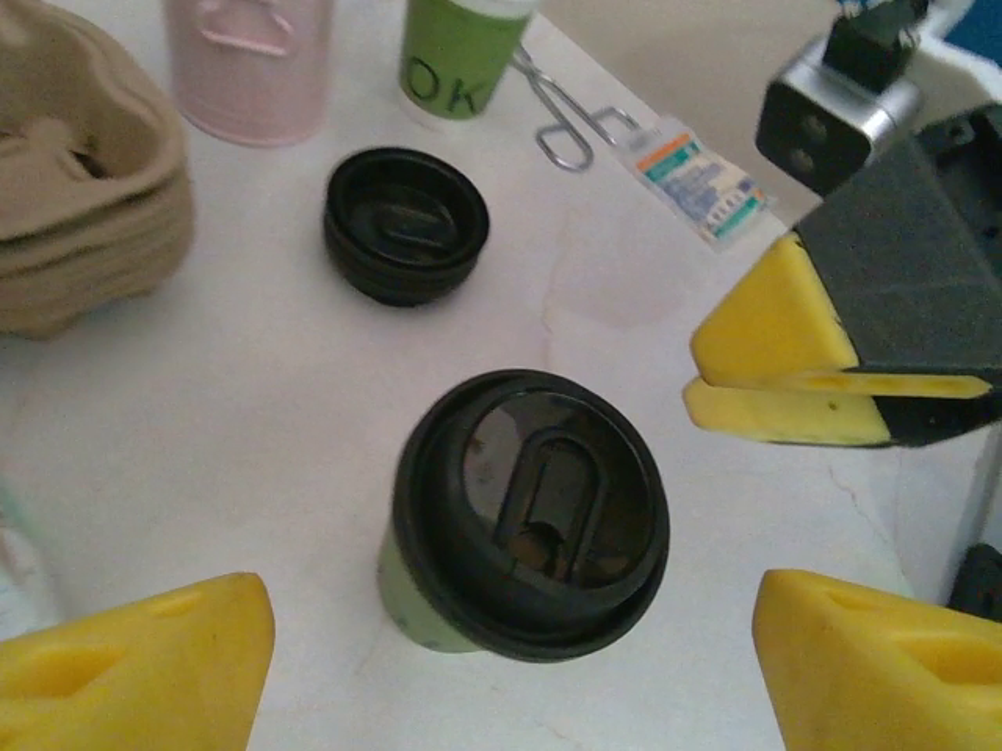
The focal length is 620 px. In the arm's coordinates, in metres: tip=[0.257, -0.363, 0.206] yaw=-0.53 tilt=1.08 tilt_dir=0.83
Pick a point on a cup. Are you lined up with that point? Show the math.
Cup: pixel (248, 58)
Where the gripper would land if lowered straight down: (349, 714)
Gap right in the image ≈ -0.100 m
Gap up in the image ≈ 0.296 m
Image right, in the arm's axes = (cos(yaw), sin(yaw)) = (cos(-0.53), sin(-0.53)) = (0.863, -0.506)
Image up, in the arm's axes = (-sin(yaw), cos(yaw)) = (0.506, 0.863)
Move = gap right · image right + gap up · image up = -0.100 · (0.863, -0.506) + 0.296 · (0.506, 0.863) = (0.063, 0.306) m
Goal = tip + move = (0.257, -0.363) + (0.063, 0.306) = (0.320, -0.057) m
Distance to move = √(0.063² + 0.306²) = 0.312 m
Lined up (within 0.02 m)? 0.312 ≥ 0.02, so no
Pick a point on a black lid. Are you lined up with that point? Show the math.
Black lid: pixel (404, 219)
Where the gripper would land if lowered straight down: (349, 714)
Gap right in the image ≈ -0.004 m
Gap up in the image ≈ 0.244 m
Image right, in the arm's axes = (cos(yaw), sin(yaw)) = (cos(-0.53), sin(-0.53)) = (0.863, -0.506)
Image up, in the arm's axes = (-sin(yaw), cos(yaw)) = (0.506, 0.863)
Move = gap right · image right + gap up · image up = -0.004 · (0.863, -0.506) + 0.244 · (0.506, 0.863) = (0.120, 0.213) m
Goal = tip + move = (0.257, -0.363) + (0.120, 0.213) = (0.377, -0.150) m
Distance to move = √(0.120² + 0.213²) = 0.244 m
Lined up (within 0.02 m)? 0.244 ≥ 0.02, so no
